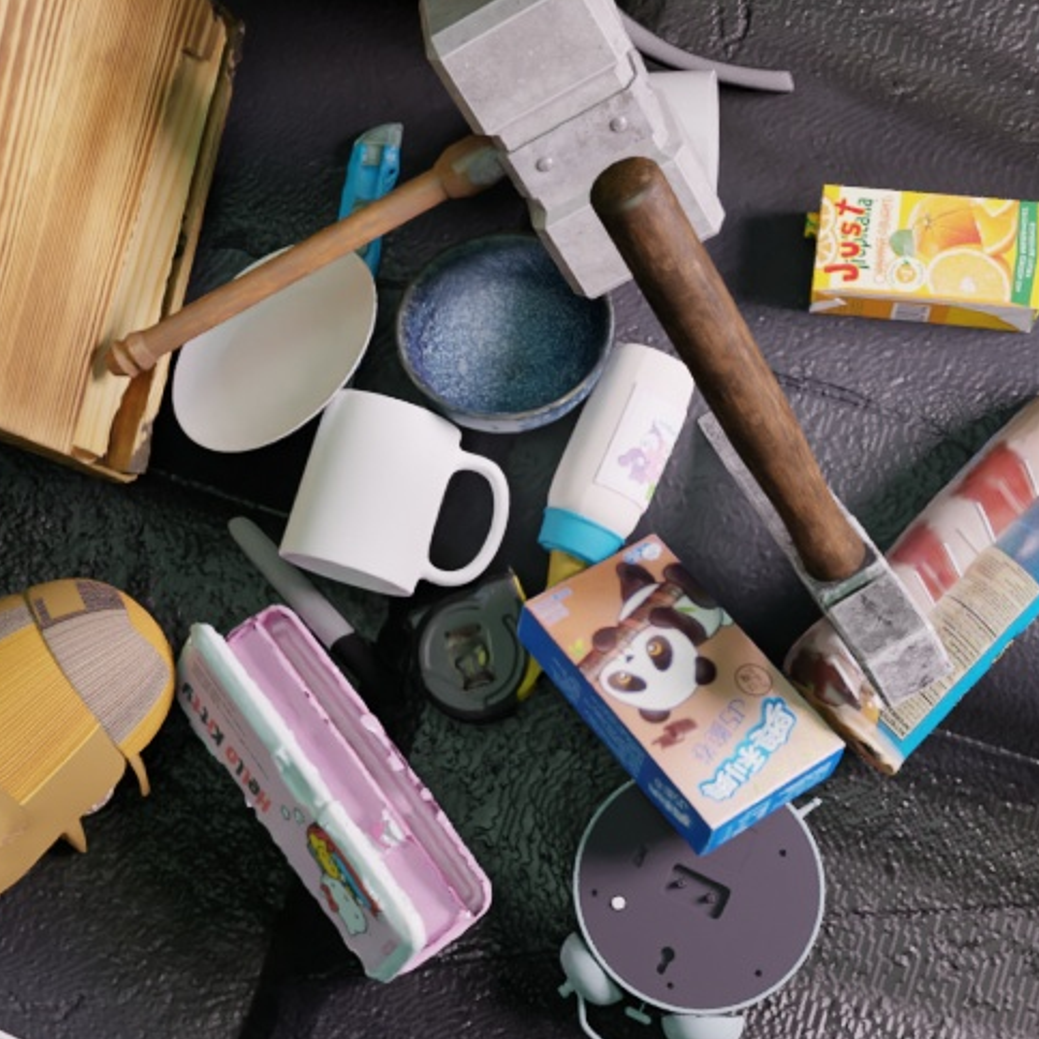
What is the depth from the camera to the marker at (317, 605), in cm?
106.7
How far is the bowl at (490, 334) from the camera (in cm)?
105.3
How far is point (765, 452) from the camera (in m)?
0.874
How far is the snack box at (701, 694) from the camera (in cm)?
98.2
